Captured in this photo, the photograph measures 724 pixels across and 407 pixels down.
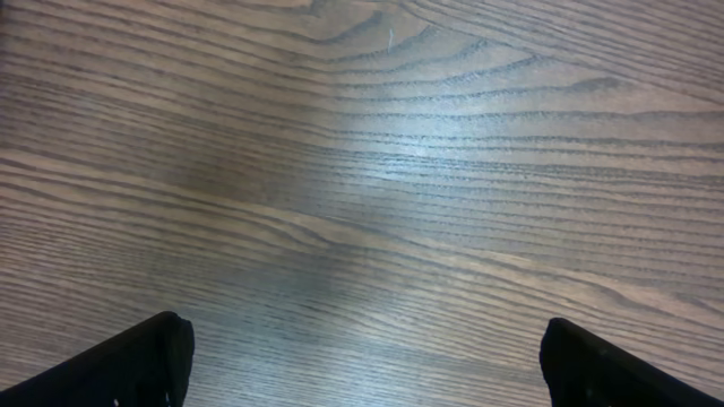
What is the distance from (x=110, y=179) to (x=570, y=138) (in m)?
0.272

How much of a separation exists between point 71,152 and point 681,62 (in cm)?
36.2

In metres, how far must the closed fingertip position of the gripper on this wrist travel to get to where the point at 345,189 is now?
0.130

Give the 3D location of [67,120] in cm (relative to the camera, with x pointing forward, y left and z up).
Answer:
(20.2, 16.4, 4.7)

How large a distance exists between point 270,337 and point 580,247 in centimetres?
20.4

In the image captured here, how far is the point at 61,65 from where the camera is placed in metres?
0.197

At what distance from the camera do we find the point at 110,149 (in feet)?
0.673

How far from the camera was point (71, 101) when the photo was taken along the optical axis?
0.657ft

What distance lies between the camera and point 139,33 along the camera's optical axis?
198mm

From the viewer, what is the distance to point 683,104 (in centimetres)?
22.5

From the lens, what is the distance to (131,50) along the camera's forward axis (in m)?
0.199

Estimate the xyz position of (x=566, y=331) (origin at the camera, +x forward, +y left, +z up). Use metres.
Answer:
(0.086, -0.048, -0.030)

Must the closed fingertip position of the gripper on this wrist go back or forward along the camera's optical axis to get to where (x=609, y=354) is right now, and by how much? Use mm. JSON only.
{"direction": "back", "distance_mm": 23}

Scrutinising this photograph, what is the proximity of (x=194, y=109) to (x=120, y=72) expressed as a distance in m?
0.043

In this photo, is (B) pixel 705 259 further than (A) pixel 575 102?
Yes

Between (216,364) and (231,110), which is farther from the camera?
(216,364)

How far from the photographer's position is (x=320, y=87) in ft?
0.685

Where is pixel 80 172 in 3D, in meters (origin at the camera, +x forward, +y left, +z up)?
(0.206, 0.160, 0.018)

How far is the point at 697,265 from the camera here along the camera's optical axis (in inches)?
9.46

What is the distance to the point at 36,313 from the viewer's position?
0.707ft

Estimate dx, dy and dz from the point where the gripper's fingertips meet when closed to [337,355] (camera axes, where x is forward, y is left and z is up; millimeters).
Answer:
(137, 15, -62)

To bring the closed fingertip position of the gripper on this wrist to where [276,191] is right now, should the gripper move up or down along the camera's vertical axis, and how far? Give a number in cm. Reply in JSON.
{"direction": "up", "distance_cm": 4.1}

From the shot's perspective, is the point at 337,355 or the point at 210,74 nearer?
the point at 210,74

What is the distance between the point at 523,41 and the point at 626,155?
97 mm

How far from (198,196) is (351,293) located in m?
0.107
